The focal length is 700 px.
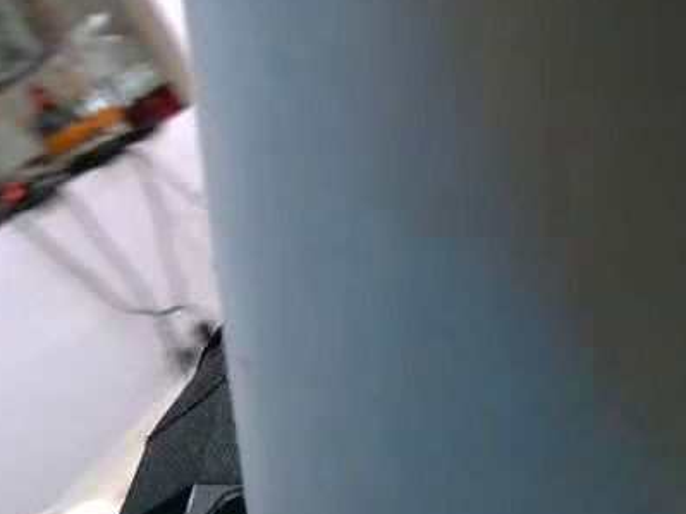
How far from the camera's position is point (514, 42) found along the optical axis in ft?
0.147

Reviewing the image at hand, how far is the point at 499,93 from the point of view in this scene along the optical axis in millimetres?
46

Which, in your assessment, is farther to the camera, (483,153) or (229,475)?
(229,475)

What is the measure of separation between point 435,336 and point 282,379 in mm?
15

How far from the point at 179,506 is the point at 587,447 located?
0.039 metres

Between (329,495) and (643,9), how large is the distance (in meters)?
0.046

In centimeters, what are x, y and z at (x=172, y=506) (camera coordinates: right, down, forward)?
(-1.6, 2.4, 7.0)

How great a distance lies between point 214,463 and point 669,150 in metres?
0.052

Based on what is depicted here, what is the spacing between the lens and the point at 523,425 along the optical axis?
52 millimetres

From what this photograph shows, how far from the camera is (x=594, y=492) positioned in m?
0.055

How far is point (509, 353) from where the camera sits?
5.0 cm

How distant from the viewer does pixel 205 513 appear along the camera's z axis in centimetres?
6.8

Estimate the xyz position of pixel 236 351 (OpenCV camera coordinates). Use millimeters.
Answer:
(-10, 8, 65)

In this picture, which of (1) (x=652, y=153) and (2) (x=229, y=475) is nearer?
(1) (x=652, y=153)

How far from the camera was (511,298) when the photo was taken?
0.049 meters

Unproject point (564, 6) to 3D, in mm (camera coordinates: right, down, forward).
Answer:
(14, -16, 44)

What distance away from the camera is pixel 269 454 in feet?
0.210

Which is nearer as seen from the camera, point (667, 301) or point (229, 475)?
point (667, 301)

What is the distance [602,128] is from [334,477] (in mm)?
36

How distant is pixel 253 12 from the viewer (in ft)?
0.165

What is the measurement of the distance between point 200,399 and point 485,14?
0.057 metres
